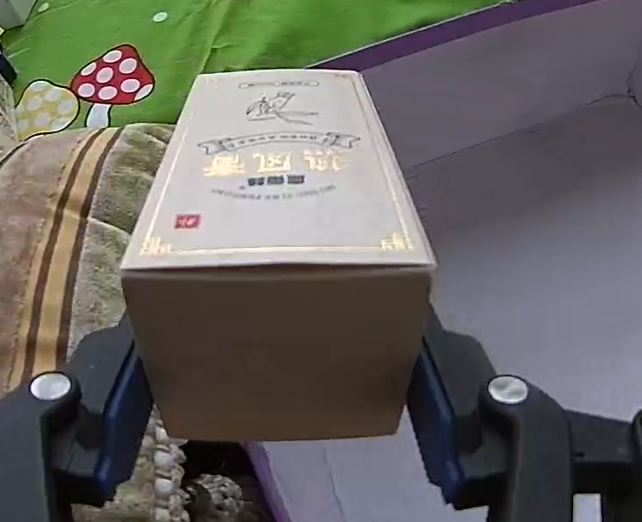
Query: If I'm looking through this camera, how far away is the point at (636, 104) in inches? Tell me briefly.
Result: About 13.2 inches from the camera.
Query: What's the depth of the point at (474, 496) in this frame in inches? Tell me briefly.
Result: Somewhere near 3.0 inches.
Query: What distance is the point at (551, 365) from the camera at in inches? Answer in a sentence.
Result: I'd say 10.9 inches.
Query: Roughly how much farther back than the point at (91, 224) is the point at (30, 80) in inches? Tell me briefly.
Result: 4.7 inches, approximately.
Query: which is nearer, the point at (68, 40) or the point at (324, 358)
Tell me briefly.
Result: The point at (324, 358), it seems.
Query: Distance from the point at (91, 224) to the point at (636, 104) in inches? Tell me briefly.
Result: About 14.4 inches, straight-line.
